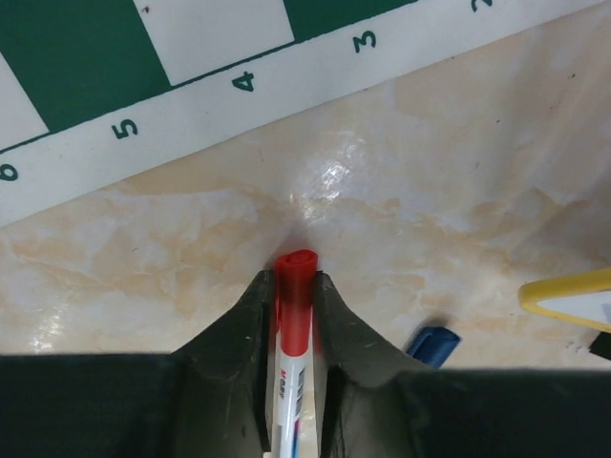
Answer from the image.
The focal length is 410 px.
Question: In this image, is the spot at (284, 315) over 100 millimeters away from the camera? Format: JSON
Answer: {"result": true}

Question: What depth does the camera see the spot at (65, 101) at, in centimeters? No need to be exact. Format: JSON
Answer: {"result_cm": 11}

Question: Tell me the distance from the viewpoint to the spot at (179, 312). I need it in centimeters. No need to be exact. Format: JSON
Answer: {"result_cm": 15}

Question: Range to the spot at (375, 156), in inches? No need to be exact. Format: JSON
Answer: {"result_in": 5}

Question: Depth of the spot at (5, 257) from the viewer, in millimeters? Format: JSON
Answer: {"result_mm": 128}

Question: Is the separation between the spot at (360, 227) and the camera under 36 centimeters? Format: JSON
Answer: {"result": true}

